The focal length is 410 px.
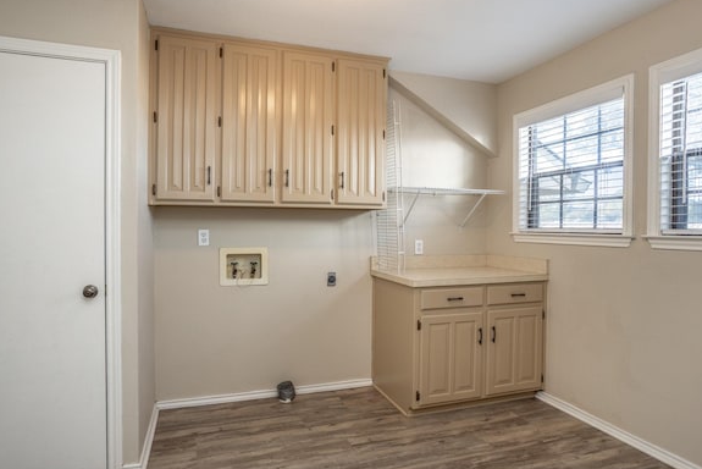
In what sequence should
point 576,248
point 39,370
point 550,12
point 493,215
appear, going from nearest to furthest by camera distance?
1. point 39,370
2. point 550,12
3. point 576,248
4. point 493,215

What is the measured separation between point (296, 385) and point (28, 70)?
2.51m

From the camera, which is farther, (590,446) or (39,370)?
(590,446)

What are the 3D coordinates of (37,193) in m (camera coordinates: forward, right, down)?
(1.88, -1.48, -0.19)

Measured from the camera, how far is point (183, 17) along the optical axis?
237 cm

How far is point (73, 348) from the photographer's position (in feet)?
6.38

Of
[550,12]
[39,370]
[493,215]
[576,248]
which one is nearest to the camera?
[39,370]

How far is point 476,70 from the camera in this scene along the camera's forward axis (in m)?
3.21

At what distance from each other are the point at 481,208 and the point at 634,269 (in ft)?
4.45

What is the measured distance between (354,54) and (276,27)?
24.9 inches

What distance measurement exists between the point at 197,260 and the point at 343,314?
1.18 m

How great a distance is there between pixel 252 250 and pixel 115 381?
1.22 metres

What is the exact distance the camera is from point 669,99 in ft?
7.53

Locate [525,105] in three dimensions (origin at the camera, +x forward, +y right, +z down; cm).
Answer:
(323, 136, -100)

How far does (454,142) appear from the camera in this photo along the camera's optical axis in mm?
3519

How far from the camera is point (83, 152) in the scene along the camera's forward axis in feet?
6.37

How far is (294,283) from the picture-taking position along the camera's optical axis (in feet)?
10.1

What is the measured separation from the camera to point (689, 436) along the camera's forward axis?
2185 mm

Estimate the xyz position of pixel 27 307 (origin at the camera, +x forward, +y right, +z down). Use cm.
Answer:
(188, -152, 34)

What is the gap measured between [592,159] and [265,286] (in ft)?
7.89

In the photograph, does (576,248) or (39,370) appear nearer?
(39,370)

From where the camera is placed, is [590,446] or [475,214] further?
[475,214]

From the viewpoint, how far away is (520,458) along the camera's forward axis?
7.47ft
